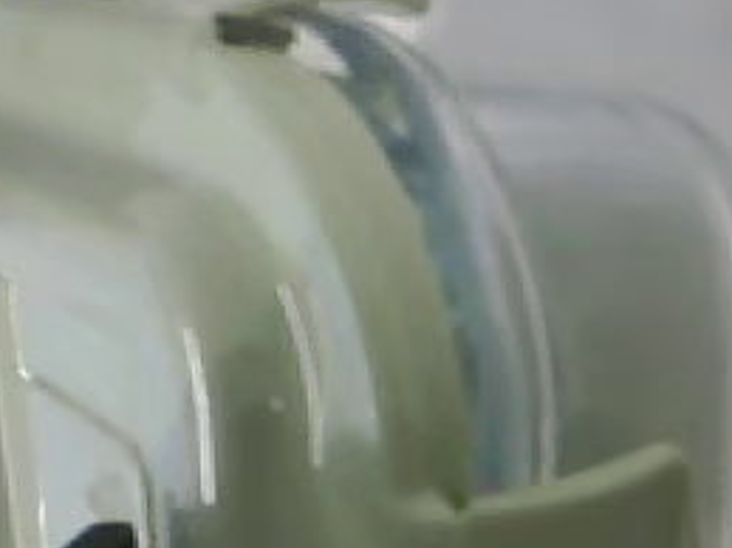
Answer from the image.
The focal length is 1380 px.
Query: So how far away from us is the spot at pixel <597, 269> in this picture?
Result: about 15.1 centimetres
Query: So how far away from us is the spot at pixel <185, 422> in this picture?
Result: about 10.6 centimetres
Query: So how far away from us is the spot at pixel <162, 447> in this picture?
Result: about 11.1 centimetres
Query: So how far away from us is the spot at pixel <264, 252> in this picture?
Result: about 10.1 centimetres
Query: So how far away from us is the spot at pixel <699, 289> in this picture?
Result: about 14.4 centimetres
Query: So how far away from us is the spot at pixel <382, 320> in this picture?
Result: about 9.5 centimetres
